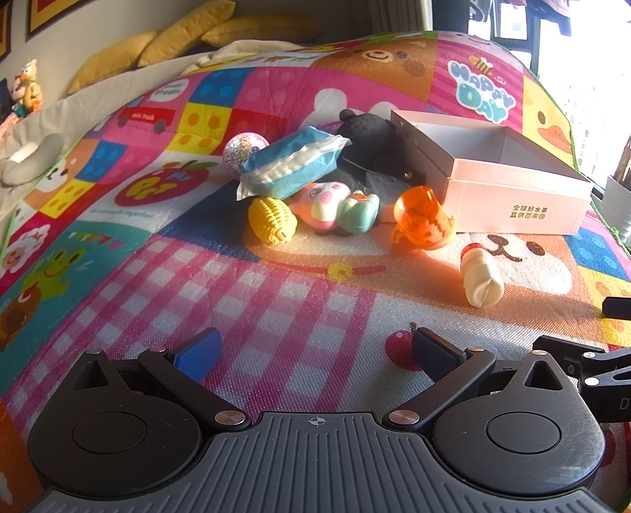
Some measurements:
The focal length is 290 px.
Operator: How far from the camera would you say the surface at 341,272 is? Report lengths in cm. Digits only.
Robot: 20
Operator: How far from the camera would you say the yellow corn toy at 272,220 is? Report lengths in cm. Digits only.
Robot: 20
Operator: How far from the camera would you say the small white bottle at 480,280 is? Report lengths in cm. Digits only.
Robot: 16
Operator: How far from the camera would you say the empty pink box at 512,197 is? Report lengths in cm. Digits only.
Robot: 21
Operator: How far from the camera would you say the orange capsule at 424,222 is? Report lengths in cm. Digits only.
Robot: 21
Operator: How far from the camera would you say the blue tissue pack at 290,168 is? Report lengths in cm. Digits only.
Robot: 19
